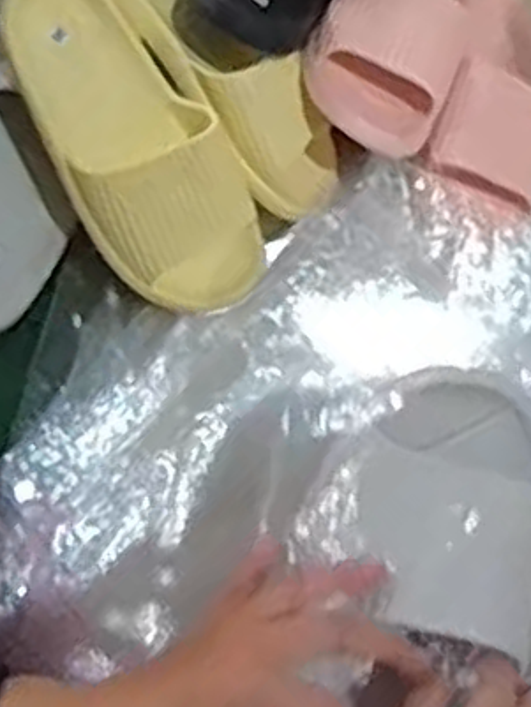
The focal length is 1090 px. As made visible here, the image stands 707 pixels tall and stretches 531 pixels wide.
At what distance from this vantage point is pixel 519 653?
19.86 inches

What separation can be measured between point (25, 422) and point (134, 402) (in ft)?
0.236

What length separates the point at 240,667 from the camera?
44.2 centimetres

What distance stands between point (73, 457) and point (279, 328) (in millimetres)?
160

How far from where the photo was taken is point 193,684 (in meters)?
0.442

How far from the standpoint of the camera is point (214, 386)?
2.372 ft

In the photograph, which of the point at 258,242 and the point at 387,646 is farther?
the point at 258,242

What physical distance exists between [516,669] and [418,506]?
0.081m

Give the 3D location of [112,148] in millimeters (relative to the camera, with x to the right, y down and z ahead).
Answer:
(-100, -134, 698)

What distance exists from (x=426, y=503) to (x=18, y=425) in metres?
0.304

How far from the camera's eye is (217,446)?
702mm

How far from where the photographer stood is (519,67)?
0.825m

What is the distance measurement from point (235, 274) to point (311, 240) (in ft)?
0.200

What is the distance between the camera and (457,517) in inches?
20.11

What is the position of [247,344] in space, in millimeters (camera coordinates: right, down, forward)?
(-12, -6, 735)

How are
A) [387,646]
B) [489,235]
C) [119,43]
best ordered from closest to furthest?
[387,646] < [489,235] < [119,43]

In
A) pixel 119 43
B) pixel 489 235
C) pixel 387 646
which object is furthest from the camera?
pixel 119 43

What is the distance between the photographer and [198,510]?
2.262 ft

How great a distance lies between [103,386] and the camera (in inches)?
28.54

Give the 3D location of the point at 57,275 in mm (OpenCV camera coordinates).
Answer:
(-147, -55, 763)

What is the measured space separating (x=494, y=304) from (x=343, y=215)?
0.599 ft

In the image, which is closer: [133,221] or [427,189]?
[427,189]
